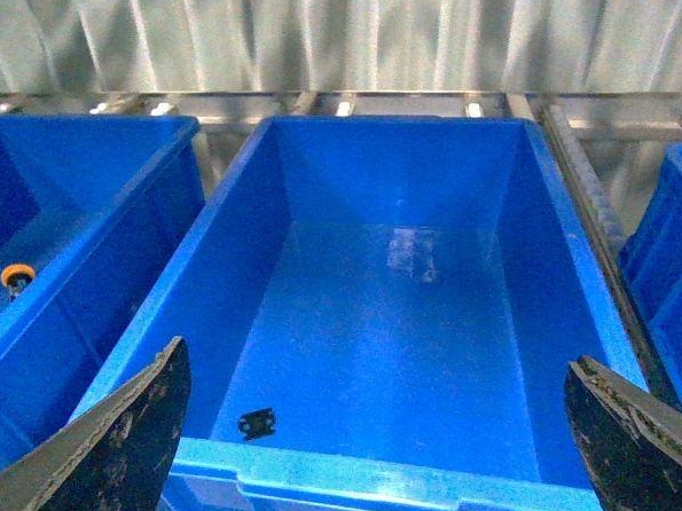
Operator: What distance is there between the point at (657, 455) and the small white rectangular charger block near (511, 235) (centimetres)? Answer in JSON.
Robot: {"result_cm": null}
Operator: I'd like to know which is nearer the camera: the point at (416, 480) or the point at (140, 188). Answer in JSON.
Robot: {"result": "point at (416, 480)"}
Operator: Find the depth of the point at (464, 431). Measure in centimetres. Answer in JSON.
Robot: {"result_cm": 44.7}
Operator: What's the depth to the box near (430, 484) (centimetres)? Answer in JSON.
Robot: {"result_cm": 23.3}
